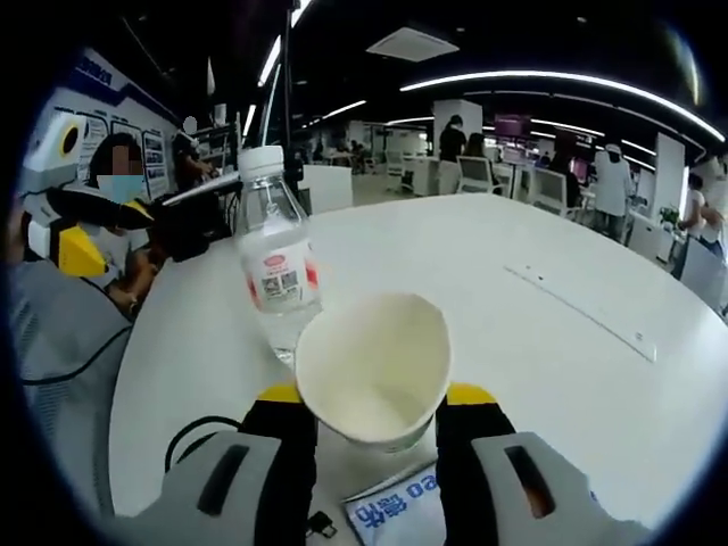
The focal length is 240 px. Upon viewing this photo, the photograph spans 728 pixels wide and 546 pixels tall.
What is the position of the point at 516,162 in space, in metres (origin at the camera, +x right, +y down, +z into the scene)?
(1.983, -1.596, 2.639)

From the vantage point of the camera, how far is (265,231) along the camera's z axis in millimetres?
141

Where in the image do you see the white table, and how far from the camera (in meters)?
(546,341), 0.202 meters

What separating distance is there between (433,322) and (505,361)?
14.4 centimetres

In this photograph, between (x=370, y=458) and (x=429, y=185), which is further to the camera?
(x=429, y=185)

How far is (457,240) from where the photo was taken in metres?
0.44

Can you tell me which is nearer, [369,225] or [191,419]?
[191,419]

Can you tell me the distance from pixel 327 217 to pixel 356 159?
529.9cm

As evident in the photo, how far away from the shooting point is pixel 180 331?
0.22 meters

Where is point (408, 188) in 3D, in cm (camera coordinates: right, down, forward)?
(65.4, -168.6, 433.7)

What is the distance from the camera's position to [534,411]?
139mm

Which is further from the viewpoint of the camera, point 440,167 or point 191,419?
point 440,167

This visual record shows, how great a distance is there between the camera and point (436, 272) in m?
0.34

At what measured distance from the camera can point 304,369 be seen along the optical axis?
86mm

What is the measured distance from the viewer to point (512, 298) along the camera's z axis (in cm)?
27.2

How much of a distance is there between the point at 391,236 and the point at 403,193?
13.174 feet

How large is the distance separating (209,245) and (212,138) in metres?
4.67

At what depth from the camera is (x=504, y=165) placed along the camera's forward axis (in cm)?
274.0
